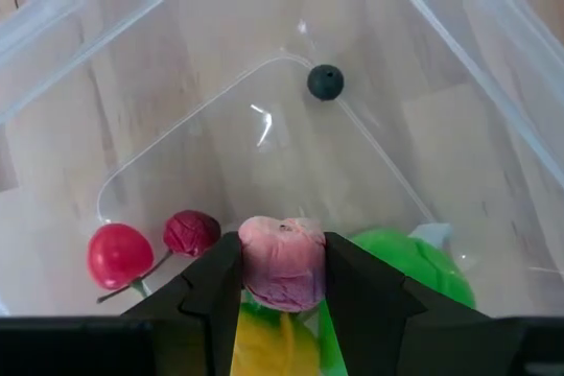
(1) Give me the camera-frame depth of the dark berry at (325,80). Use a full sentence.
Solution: In camera coordinates, the dark berry at (325,80) has a depth of 14.2 centimetres.
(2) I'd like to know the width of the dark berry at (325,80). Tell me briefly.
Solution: The dark berry at (325,80) is approximately 1.5 centimetres in width.
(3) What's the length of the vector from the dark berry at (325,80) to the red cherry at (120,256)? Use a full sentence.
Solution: Taking depth into account, the dark berry at (325,80) and the red cherry at (120,256) are 11.0 centimetres apart.
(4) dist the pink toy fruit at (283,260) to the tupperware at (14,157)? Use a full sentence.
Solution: The real-world distance between the pink toy fruit at (283,260) and the tupperware at (14,157) is approximately 13.5 centimetres.
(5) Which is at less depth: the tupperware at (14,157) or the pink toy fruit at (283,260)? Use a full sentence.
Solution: Of the tupperware at (14,157) and the pink toy fruit at (283,260), the one in front from the camera's view is the pink toy fruit.
